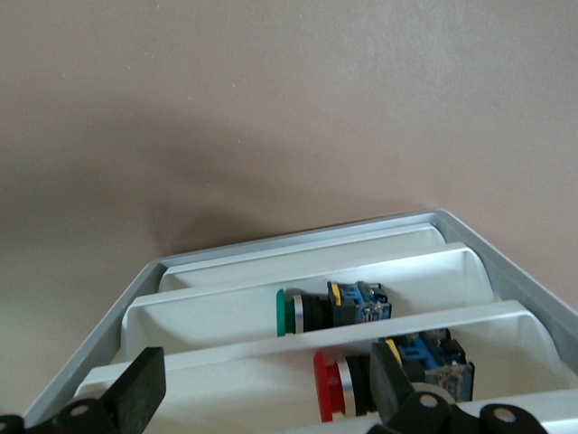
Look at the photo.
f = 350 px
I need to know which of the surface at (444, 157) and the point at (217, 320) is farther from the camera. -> The surface at (444, 157).
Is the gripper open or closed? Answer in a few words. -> Open, with its fingers apart.
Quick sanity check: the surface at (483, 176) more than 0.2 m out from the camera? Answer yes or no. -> Yes.
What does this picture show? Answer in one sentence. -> It shows a grey-rimmed tray with white compartments on a plain brownish surface, holding a green push button and a red one, with black gripper fingers at the bottom of the view.
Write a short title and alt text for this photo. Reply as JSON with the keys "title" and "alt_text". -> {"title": "Push buttons in a divided tray", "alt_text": "A grey-rimmed tray with white compartments holds a green push button and a red push button, with black gripper fingers in the foreground."}
